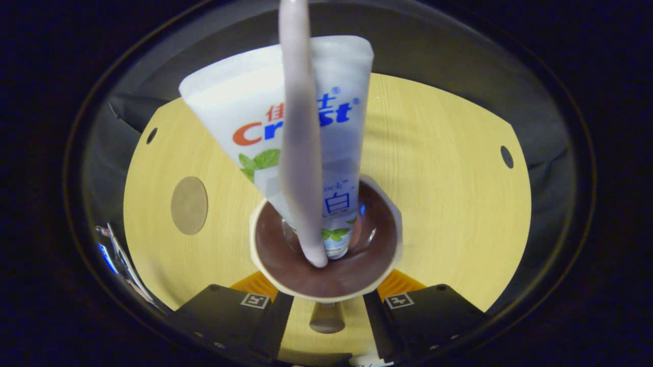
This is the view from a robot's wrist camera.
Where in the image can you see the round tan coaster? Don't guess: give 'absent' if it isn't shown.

(189, 205)

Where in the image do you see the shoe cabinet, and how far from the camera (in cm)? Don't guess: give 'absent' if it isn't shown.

absent

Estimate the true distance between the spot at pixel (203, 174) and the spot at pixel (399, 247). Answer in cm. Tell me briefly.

It's about 25.2 cm.

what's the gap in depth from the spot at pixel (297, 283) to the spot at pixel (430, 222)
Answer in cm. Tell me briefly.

Estimated 9.2 cm.

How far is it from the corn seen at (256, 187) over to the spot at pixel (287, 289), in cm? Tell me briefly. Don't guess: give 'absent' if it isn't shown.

absent

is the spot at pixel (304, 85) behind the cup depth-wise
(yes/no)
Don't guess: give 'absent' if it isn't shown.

No

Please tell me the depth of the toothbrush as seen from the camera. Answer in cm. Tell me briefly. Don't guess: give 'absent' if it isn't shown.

Around 4.0 cm.

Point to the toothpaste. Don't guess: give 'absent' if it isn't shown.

(244, 118)

